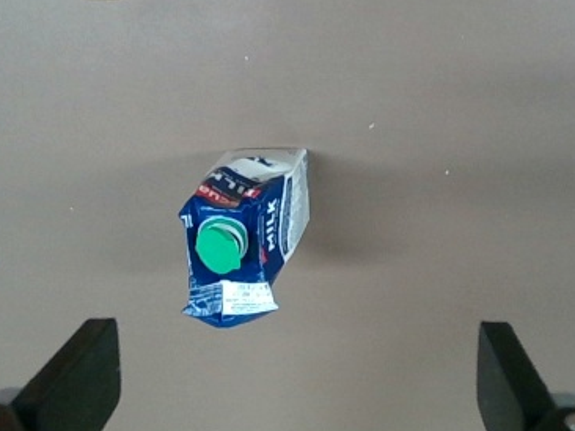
Find the left/right offset of the green cap relative to the tips of the gripper. (in m) Round it. Digits only. Use signs: + is right.
-0.06
How far away along the pointing direction is the green cap from the gripper fingertips? (in m) Round it. Digits only.
0.22
